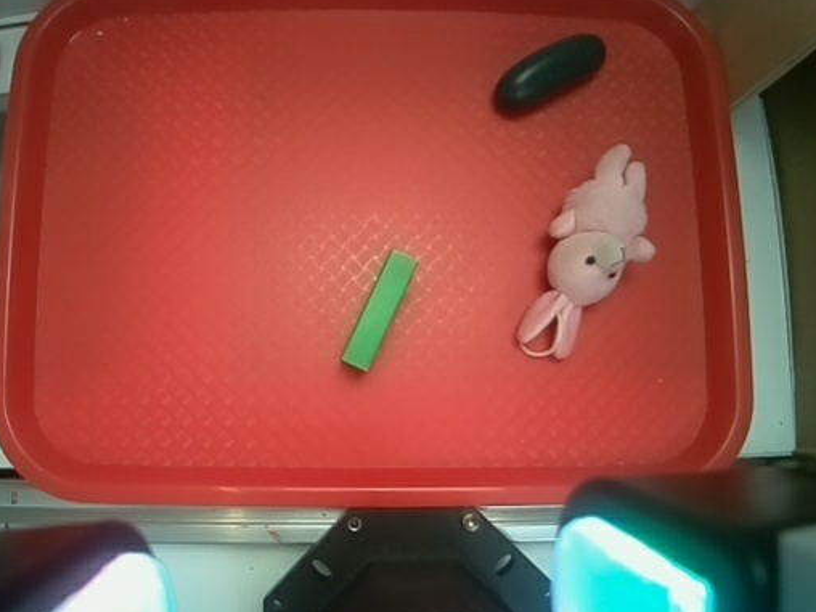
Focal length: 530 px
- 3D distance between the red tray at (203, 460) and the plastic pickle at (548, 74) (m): 0.294
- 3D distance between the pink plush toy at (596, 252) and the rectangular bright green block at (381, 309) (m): 0.118
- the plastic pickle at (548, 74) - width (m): 0.028
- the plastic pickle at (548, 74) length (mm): 75
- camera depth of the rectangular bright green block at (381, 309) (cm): 28.1
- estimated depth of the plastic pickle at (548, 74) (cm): 29.4
